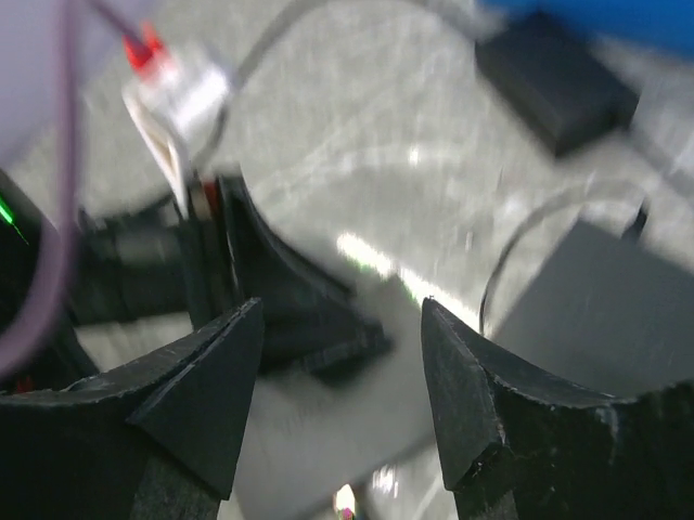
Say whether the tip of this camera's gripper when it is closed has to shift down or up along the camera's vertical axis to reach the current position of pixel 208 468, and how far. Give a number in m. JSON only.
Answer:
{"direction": "down", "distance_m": 0.030}

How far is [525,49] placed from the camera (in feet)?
0.981

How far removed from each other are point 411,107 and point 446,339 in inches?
11.49

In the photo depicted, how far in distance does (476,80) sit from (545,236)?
0.485ft

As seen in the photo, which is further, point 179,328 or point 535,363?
point 179,328

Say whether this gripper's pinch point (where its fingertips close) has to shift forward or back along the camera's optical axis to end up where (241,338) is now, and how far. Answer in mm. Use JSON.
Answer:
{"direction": "back", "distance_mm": 27}

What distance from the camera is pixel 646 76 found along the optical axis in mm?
302

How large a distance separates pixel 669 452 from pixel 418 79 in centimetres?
37.4

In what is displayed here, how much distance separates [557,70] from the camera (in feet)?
0.932

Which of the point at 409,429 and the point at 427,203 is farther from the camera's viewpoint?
the point at 427,203

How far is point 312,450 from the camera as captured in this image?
0.280 metres

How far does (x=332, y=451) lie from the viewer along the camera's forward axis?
10.85 inches

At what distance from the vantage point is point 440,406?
113 mm

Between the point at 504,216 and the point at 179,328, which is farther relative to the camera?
the point at 179,328

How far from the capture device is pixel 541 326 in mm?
240

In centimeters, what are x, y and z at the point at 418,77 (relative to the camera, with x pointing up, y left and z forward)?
(15.6, -5.4, 36.7)

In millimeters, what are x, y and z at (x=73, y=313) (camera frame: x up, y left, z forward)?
(-28, 138, 208)

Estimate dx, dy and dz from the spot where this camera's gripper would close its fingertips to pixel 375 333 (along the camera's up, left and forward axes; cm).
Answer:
(-2.5, -1.7, 9.9)

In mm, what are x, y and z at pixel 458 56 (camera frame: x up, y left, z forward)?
(171, -88, 362)

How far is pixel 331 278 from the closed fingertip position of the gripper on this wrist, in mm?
155

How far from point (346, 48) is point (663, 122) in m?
0.272

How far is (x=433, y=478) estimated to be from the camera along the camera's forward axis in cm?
25.2

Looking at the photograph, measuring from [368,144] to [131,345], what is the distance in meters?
0.262

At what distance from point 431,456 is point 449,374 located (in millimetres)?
182

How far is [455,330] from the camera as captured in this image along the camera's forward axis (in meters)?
0.109

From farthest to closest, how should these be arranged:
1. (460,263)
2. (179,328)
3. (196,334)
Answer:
(179,328) > (460,263) > (196,334)

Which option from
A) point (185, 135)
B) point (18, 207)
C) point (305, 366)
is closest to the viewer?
point (18, 207)
